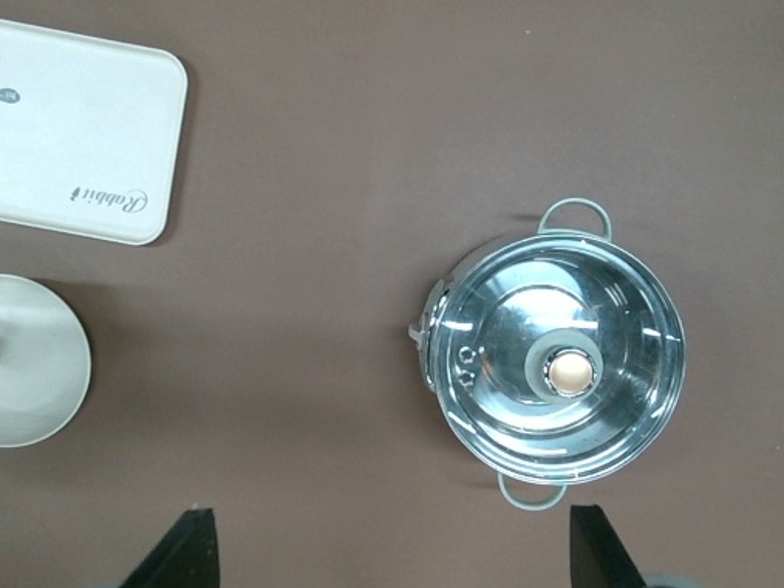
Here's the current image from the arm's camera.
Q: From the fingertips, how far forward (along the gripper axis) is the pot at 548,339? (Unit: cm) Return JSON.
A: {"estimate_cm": 37.6}
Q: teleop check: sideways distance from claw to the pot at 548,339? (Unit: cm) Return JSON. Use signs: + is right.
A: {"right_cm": 11.7}
